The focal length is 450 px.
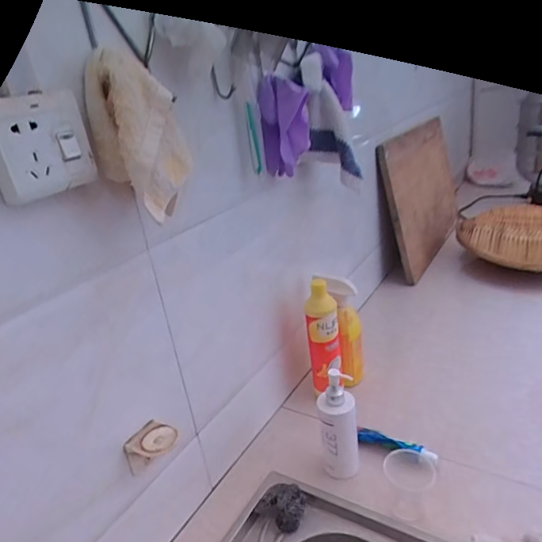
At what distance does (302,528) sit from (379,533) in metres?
0.107

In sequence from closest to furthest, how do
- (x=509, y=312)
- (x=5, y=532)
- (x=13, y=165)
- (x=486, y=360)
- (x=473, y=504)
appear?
1. (x=13, y=165)
2. (x=5, y=532)
3. (x=473, y=504)
4. (x=486, y=360)
5. (x=509, y=312)

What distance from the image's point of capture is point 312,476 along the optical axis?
72.1cm

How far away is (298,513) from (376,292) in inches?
27.50

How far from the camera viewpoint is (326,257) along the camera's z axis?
1213 millimetres

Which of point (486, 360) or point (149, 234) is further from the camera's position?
point (486, 360)

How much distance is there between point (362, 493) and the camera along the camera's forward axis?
26.25 inches

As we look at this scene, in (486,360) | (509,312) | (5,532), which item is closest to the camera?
(5,532)

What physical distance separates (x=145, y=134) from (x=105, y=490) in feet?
1.329

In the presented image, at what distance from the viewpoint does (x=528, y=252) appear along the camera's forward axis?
3.816 ft

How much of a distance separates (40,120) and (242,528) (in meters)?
0.578

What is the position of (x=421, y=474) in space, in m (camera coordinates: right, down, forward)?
(0.212, 0.286, 0.629)

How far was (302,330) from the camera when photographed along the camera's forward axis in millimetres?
876

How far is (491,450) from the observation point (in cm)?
71.9

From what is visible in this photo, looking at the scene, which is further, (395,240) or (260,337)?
(395,240)

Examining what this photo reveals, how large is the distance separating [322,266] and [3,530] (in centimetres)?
95.2

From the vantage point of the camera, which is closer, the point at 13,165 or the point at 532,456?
the point at 13,165

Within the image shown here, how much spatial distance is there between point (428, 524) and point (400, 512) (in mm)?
39

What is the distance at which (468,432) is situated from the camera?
76.3 centimetres

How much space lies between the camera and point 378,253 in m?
1.224

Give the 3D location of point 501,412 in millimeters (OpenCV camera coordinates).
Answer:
(411, 252, 797)

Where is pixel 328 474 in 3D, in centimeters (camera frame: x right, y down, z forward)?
(9.1, 32.1, 70.5)

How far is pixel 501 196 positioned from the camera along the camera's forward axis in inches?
78.88
